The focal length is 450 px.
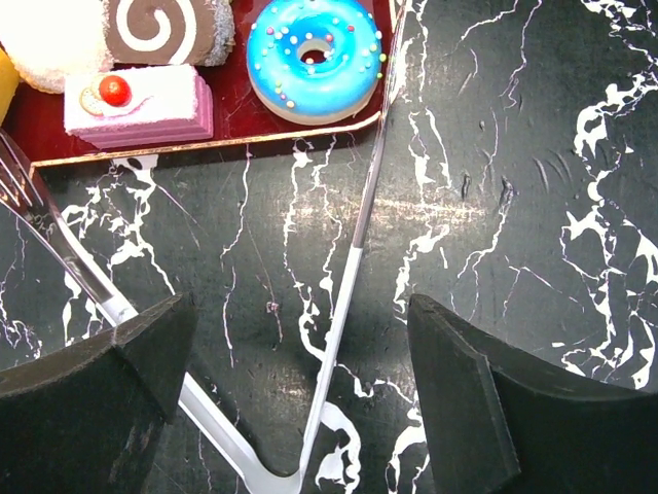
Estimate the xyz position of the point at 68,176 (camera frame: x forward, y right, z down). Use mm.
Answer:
(249, -148, -40)

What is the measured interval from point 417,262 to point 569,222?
8.2 centimetres

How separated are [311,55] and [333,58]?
21 millimetres

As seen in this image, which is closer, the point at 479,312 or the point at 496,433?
the point at 496,433

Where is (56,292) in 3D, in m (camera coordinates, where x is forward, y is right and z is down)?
(0.245, -0.153, 0.026)

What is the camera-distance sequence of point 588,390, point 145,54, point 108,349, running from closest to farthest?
point 588,390 < point 108,349 < point 145,54

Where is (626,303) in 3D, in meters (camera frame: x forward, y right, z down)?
(0.232, 0.155, 0.029)

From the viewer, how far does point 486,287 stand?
0.773 ft

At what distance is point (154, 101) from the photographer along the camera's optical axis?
21.1 cm

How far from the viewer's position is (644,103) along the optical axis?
0.24 m

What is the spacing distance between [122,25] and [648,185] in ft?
0.91

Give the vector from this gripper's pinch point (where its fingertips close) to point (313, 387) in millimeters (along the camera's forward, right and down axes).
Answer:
(88, 2, 56)

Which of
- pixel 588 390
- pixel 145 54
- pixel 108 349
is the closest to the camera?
pixel 588 390

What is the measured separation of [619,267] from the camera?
233mm

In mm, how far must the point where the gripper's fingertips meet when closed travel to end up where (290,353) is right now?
98

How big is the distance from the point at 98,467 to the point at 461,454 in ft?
0.24

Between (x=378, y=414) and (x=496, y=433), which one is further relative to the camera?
(x=378, y=414)

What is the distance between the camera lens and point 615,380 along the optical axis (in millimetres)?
230

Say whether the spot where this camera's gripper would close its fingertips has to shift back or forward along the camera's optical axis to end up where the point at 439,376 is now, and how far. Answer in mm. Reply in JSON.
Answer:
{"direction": "back", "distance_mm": 40}

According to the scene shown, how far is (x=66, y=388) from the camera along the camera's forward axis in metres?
0.07

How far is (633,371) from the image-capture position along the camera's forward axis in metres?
0.23

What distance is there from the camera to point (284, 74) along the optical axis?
0.21 metres

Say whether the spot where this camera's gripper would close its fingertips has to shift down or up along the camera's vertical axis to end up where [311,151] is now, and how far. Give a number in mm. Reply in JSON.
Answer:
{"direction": "up", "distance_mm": 71}

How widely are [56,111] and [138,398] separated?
218 mm

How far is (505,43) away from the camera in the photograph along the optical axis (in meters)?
0.24

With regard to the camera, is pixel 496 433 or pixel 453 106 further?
pixel 453 106

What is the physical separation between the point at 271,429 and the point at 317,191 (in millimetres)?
130
